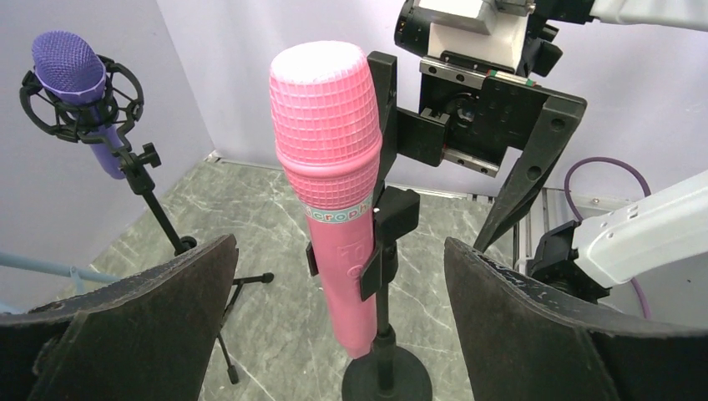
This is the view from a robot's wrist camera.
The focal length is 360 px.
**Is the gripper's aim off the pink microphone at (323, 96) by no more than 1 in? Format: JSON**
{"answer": false}

